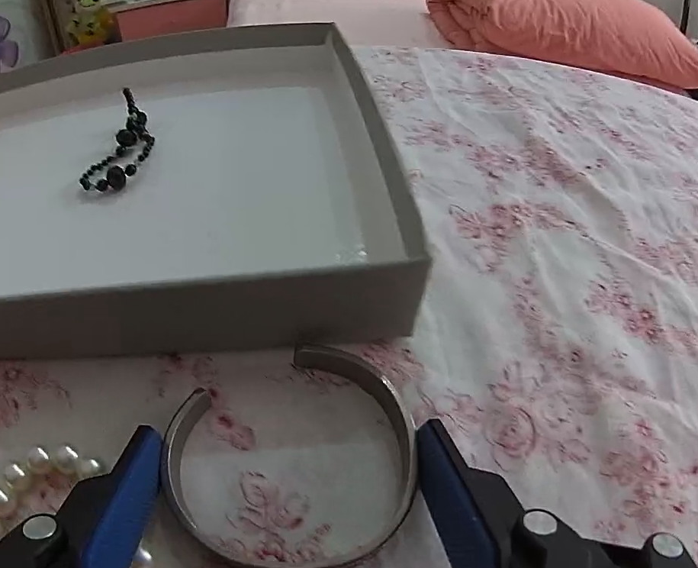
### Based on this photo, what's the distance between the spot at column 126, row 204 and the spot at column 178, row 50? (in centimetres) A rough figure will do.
It comes to 13 centimeters.

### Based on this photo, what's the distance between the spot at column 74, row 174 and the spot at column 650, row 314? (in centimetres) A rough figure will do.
It comes to 27 centimeters.

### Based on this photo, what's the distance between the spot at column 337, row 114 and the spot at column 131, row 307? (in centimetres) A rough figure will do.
It comes to 16 centimeters.

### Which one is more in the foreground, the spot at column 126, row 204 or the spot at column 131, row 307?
The spot at column 131, row 307 is closer.

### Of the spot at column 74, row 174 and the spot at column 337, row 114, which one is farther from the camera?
The spot at column 337, row 114.

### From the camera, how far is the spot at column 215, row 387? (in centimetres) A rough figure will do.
13 centimeters from the camera.

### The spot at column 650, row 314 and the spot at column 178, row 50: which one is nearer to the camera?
The closer one is the spot at column 650, row 314.

